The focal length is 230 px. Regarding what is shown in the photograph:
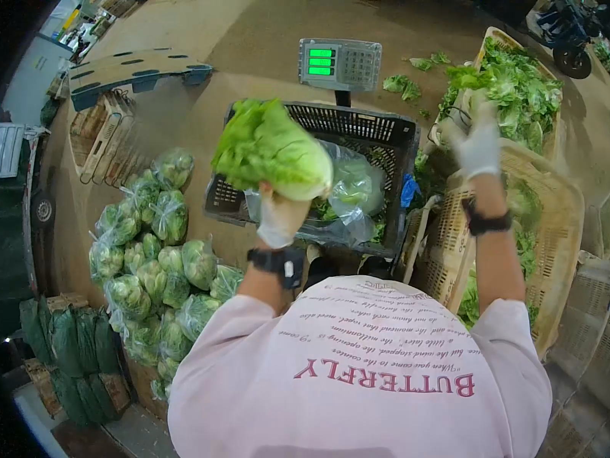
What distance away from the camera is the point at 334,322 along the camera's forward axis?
0.24m

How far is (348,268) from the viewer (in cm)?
124.6

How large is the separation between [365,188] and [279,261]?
0.27 meters

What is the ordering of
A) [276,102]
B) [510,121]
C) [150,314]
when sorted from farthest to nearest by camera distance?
1. [150,314]
2. [510,121]
3. [276,102]

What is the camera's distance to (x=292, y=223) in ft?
1.28

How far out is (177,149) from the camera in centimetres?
143.8

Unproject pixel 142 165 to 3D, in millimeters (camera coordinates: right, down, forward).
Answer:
(-1210, -462, 1375)

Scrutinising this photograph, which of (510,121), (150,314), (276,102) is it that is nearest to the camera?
(276,102)

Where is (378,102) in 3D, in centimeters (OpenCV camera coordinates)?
(44.9, -81.1, 128.5)

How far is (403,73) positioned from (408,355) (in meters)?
1.66

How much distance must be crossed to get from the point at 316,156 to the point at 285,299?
0.770 feet

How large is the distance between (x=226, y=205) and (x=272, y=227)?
0.49 m

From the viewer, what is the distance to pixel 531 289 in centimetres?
53.0

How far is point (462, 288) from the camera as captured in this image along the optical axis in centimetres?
42.3

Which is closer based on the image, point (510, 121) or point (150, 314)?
point (510, 121)

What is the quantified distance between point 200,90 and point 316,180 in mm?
1802

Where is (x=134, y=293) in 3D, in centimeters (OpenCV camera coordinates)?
(-102.7, 36.6, 108.1)

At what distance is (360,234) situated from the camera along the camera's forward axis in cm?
53.4

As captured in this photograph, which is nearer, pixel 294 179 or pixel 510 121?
pixel 294 179

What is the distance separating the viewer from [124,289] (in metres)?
1.04

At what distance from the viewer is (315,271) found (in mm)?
1259

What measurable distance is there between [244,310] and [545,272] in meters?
0.95
